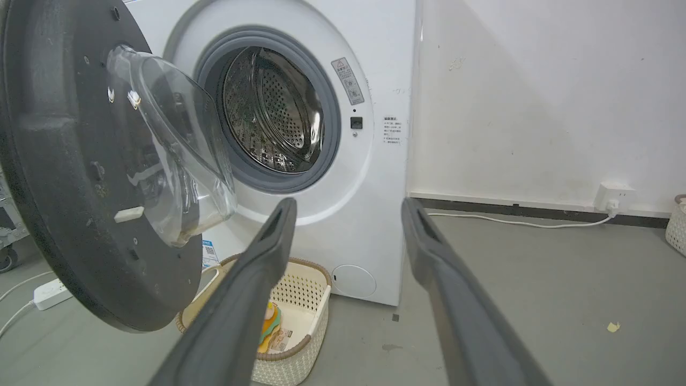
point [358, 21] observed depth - 397 mm
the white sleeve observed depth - Not found
